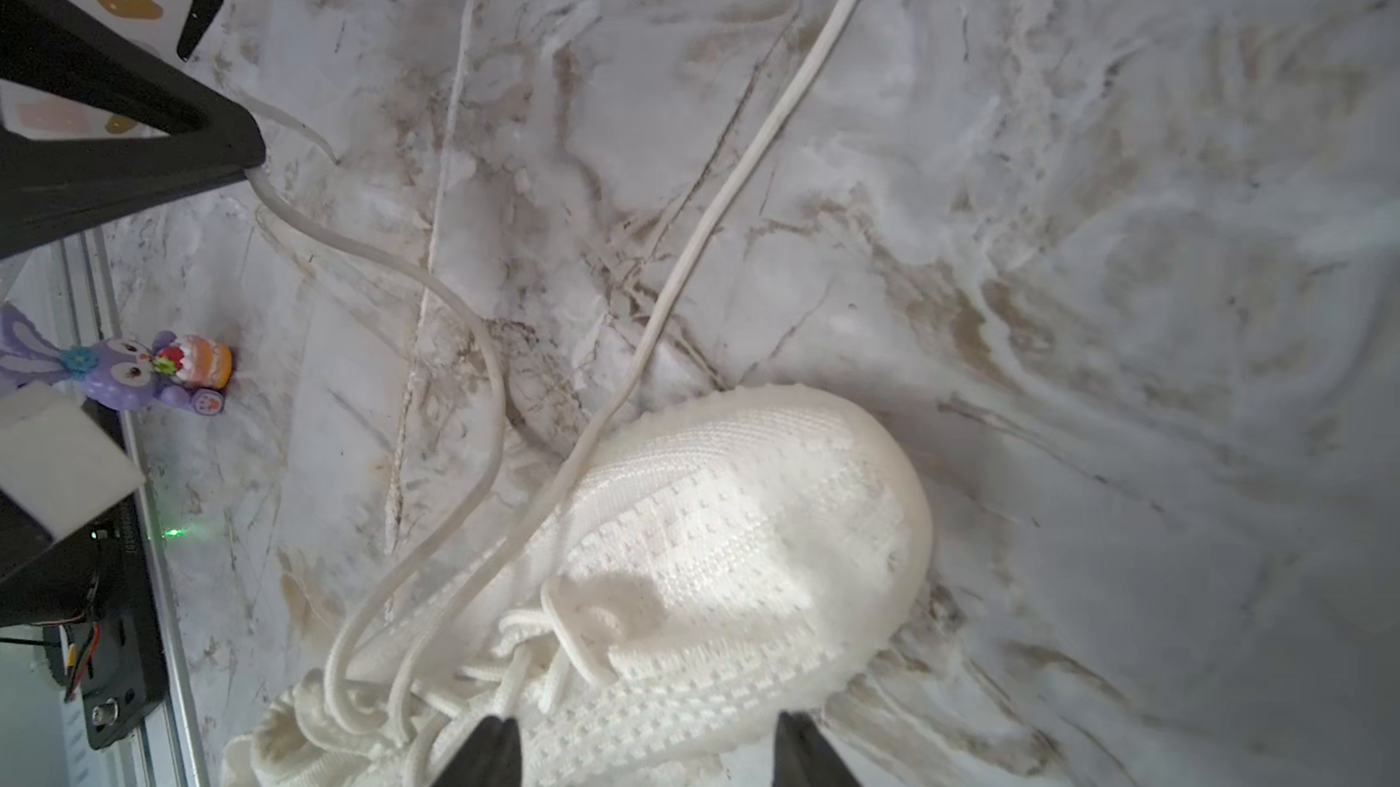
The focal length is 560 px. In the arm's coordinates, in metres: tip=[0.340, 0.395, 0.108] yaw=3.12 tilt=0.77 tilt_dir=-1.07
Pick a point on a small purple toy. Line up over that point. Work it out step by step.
Small purple toy: at (120, 370)
Spot straight below the gripper: (734, 680)
Error right in the image ~ -0.313 m
Error up in the image ~ 0.107 m
Image right, in the arm's axes = (cos(yaw), sin(yaw)) = (cos(3.12), sin(3.12)) = (-1.000, 0.022)
Image up, in the arm's axes = (-sin(yaw), cos(yaw)) = (-0.022, -1.000)
Move = error right * image right + error up * image up = -0.313 * (-1.000, 0.022) + 0.107 * (-0.022, -1.000) = (0.311, -0.114) m
New position = tip + move = (0.340, 0.395) + (0.311, -0.114) = (0.651, 0.281) m
Length of the move = sqrt(0.311**2 + (-0.114)**2) = 0.331 m
Already lined up (within 0.02 m)? 0.331 >= 0.02, so no
